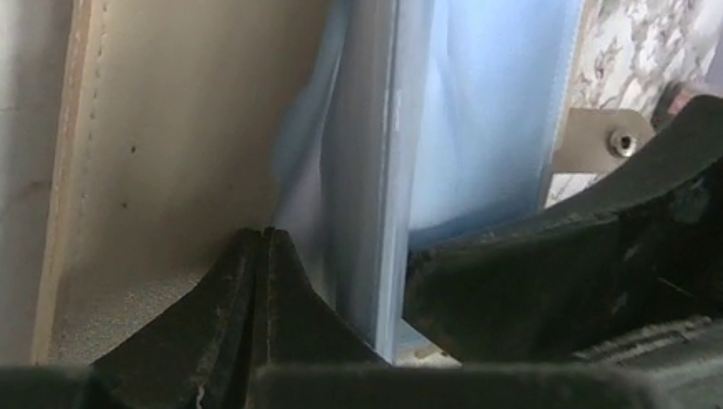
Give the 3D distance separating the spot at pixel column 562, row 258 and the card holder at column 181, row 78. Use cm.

Approximately 9.6 cm.

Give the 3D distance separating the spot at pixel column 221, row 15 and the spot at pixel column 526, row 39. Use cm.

Approximately 9.4 cm.

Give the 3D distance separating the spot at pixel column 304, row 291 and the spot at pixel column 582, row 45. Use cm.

Approximately 22.0 cm.

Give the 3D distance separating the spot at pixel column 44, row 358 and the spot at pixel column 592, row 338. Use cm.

Approximately 12.8 cm.

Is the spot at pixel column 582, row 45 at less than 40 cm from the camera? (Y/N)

Y.

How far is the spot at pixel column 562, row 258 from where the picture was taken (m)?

Approximately 0.166 m.

